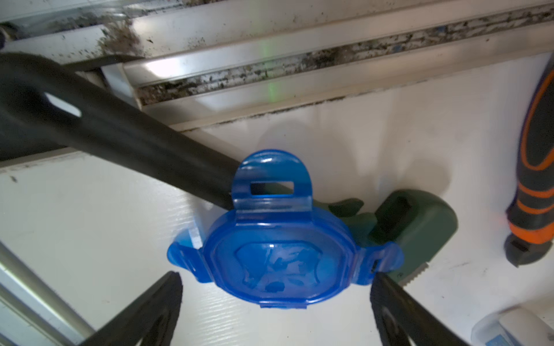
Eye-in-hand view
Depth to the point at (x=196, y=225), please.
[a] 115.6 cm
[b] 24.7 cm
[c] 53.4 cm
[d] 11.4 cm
d
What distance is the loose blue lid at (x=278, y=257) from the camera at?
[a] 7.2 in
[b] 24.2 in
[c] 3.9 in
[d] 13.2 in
c
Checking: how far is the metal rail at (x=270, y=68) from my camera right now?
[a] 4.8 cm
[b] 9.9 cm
b
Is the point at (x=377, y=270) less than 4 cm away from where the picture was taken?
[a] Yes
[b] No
b
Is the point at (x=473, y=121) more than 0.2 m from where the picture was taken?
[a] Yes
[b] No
b
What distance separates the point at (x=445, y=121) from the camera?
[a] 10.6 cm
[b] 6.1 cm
a
